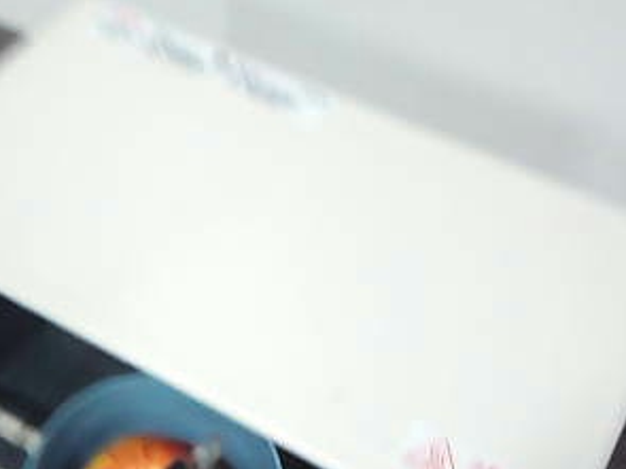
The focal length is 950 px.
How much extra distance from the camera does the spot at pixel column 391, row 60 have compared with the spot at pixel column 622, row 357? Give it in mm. 268
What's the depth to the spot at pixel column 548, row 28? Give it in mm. 612
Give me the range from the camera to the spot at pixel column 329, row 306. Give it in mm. 412
